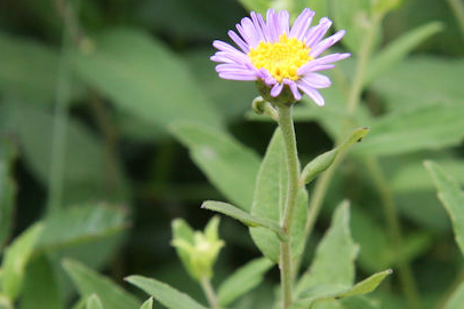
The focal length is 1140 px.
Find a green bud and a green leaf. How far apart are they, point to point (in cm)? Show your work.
Green bud: at (197, 247), depth ≈ 27.8 cm
Green leaf: at (434, 126), depth ≈ 31.8 cm
Gap in the image plane ≈ 7.0 cm
Depth gap = 31.8 − 27.8 = 4.0 cm
Distance = √(gap in the image plane² + depth gap²) = √(7.0² + 4.0²) = 8.1 cm
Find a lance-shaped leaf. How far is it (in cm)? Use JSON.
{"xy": [277, 201], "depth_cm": 24.9}
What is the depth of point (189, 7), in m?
0.460
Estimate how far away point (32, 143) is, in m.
0.408
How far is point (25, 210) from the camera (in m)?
0.409
